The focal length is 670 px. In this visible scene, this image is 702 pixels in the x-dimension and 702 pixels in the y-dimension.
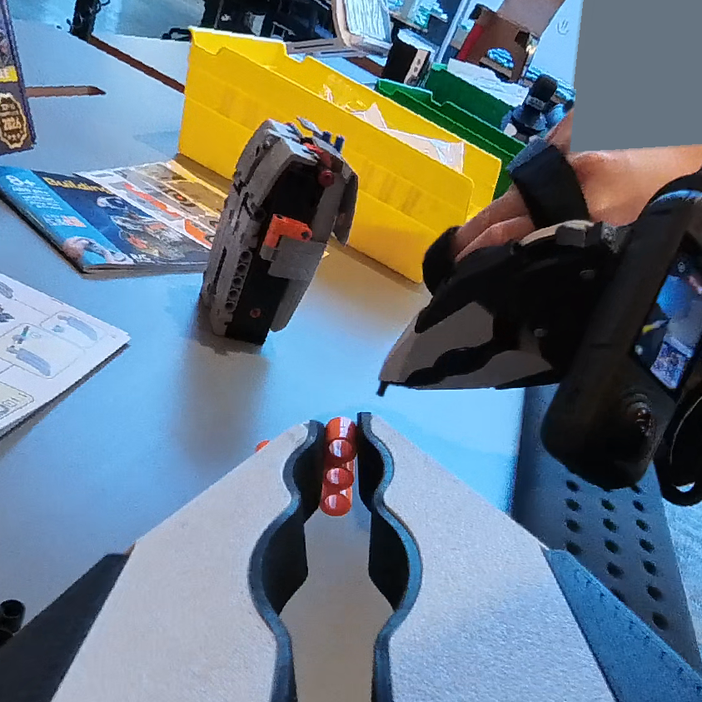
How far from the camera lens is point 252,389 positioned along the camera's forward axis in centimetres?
37.9

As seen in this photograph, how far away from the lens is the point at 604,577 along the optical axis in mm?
318

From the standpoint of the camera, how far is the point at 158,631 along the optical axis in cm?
7.7

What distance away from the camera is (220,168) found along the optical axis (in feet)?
2.239

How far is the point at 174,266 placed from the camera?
18.51 inches

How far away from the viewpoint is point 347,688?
22.6cm
